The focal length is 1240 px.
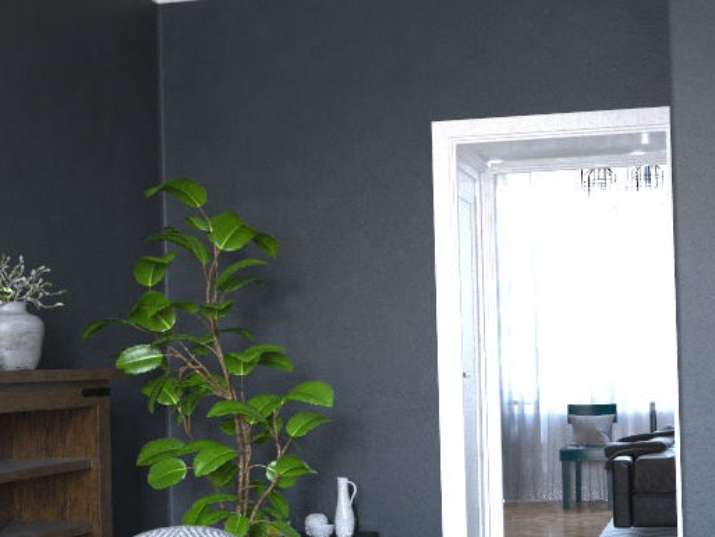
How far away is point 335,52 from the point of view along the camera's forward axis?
5.98 m

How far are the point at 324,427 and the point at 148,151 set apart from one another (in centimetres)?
156

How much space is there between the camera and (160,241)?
615 cm

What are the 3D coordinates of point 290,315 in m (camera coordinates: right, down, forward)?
(-0.31, 0.23, 5.95)

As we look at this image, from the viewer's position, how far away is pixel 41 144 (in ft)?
17.0

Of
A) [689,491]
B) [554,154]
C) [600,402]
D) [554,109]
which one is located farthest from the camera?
[600,402]

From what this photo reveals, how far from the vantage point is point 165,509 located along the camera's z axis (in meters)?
6.02

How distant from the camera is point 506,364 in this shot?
10214 mm

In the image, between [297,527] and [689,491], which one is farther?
[297,527]

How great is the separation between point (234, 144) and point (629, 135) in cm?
190

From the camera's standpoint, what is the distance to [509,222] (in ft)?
33.9

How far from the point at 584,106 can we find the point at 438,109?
685 millimetres

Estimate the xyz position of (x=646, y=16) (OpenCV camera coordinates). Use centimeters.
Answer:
(130, -114, 556)

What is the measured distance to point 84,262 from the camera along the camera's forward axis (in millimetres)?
5434

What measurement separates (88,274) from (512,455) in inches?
216

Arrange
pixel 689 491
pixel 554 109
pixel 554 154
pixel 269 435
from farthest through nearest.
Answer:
pixel 554 154 → pixel 554 109 → pixel 269 435 → pixel 689 491

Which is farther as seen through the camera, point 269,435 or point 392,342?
point 392,342

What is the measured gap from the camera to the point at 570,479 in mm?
9944

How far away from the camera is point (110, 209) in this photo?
18.6 feet

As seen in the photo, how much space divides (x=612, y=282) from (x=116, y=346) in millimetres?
5367

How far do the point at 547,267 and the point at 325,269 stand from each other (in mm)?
4537

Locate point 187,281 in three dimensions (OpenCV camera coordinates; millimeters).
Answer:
(-815, 65, 6118)
